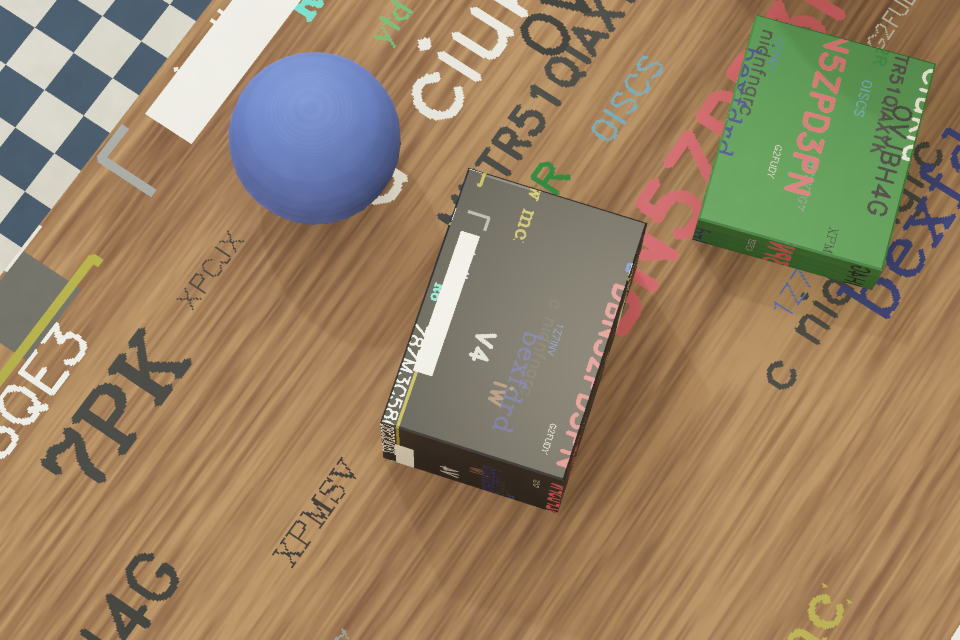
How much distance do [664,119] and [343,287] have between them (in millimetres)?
147

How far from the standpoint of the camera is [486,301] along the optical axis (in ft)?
3.114

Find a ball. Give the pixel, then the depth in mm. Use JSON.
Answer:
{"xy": [314, 138], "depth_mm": 958}

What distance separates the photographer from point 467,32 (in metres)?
1.041

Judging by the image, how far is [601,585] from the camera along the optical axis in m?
0.977

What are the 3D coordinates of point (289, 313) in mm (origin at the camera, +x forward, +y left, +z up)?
(1006, 75, 3)

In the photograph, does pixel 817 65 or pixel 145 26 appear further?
pixel 145 26

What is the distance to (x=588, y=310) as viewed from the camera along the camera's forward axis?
949mm

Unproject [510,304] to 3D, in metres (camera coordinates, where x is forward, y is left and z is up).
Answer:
(0.949, -0.011, 0.006)

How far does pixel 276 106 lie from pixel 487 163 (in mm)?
103

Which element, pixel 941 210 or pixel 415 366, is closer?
pixel 415 366

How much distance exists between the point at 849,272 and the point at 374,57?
211 mm

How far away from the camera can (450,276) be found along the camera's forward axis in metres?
0.952

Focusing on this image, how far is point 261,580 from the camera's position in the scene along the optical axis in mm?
975

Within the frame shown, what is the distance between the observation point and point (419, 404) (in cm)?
93.8

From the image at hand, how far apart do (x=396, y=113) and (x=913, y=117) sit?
0.668ft

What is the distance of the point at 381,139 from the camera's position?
0.971m

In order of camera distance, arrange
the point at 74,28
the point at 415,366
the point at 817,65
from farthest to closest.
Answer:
the point at 74,28 → the point at 817,65 → the point at 415,366
